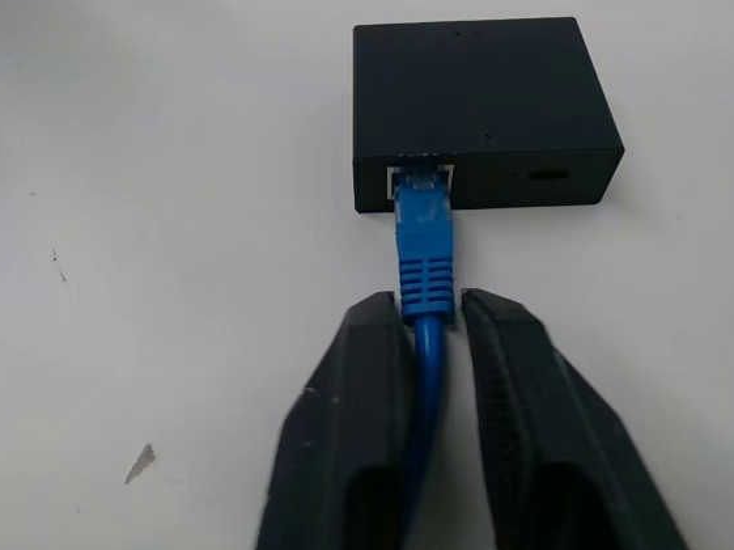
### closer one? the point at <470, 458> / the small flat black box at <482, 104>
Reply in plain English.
It looks like the point at <470, 458> is nearer.

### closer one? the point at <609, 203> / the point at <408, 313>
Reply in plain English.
It looks like the point at <408, 313> is nearer.

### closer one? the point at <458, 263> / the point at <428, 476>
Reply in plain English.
It looks like the point at <428, 476> is nearer.

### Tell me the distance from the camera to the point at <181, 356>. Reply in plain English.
11.3 centimeters or so.

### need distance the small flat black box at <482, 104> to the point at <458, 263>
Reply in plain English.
They're about 3.7 centimeters apart.

